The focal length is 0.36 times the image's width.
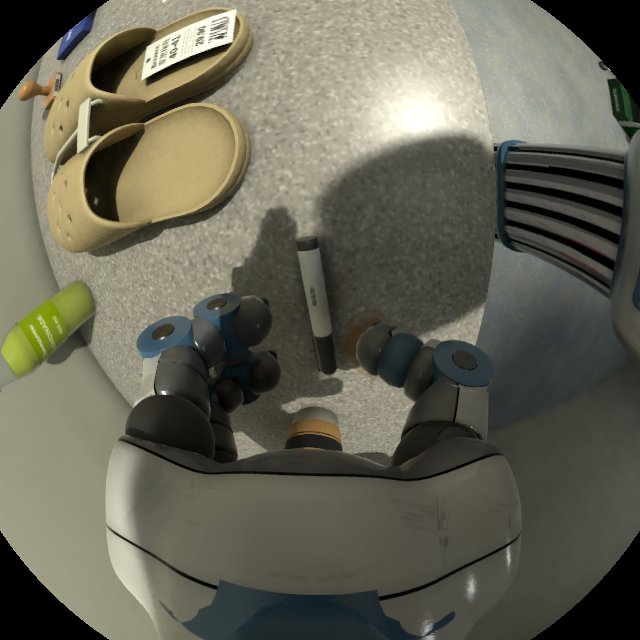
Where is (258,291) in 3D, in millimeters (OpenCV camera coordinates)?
(-56, -26, 204)

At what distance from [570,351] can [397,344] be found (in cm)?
277.2

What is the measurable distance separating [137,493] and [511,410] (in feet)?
9.410

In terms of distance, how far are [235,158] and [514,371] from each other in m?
2.231

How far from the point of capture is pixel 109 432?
0.286m

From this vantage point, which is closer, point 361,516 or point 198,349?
point 361,516

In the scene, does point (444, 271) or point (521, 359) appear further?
point (521, 359)

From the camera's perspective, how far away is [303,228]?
172mm

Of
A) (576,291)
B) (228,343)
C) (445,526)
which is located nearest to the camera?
(445,526)

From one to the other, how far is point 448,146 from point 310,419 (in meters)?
0.313

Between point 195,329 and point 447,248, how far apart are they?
0.630 ft

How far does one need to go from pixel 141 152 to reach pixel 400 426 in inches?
17.56

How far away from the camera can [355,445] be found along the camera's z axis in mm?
340

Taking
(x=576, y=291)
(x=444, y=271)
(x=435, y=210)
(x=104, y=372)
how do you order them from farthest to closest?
(x=576, y=291)
(x=104, y=372)
(x=444, y=271)
(x=435, y=210)

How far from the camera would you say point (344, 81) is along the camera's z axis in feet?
0.344

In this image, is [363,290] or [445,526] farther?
[363,290]

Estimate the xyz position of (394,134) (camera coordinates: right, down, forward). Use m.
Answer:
(0.055, -0.138, 0.126)

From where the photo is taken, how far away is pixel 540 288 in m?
1.049

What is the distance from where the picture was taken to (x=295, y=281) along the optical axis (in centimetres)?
19.7

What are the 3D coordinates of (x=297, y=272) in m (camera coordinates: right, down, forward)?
(-0.019, -0.040, 0.192)

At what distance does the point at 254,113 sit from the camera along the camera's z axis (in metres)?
0.121

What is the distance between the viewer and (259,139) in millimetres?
134

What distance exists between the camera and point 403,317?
0.209 meters
